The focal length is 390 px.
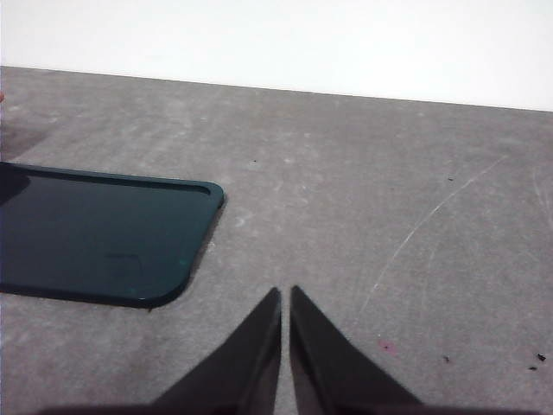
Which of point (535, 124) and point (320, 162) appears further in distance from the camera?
point (535, 124)

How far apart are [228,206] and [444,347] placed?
22.1 cm

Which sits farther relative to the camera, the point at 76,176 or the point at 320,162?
the point at 320,162

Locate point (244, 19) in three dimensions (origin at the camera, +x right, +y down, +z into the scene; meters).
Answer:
(-0.063, -0.308, 0.645)

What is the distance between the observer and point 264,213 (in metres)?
0.37

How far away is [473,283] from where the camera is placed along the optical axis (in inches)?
11.95

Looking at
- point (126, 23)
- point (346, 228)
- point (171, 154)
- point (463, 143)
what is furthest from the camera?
point (126, 23)

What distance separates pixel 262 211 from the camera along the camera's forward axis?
371mm

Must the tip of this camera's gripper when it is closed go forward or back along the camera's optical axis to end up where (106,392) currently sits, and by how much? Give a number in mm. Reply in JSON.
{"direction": "forward", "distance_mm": 92}

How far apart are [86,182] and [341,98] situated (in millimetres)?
441

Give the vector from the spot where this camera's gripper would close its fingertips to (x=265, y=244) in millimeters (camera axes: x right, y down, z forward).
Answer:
(-16, 3, 208)

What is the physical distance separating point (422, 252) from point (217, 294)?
0.18 meters

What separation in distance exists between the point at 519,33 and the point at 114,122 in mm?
624

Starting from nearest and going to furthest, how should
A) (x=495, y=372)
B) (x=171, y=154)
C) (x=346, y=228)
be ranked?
(x=495, y=372) < (x=346, y=228) < (x=171, y=154)

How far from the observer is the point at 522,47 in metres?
0.62

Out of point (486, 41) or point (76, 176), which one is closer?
point (76, 176)

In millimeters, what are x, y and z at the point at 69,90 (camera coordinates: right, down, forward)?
(-349, -189, 639)

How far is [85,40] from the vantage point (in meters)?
0.69

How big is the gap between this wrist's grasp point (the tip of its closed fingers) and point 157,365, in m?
0.14

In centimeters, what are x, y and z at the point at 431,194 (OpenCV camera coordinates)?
(15.8, -1.3, 41.6)

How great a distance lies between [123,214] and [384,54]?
0.50 m

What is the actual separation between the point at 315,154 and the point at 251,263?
0.22 meters

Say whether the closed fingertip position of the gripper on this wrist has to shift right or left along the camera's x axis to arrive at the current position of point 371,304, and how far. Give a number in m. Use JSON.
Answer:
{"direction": "right", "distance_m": 0.062}

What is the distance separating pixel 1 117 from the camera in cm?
53.2

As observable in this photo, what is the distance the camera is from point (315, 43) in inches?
25.68

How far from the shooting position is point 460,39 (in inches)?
24.56

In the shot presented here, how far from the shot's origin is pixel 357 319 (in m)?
0.27
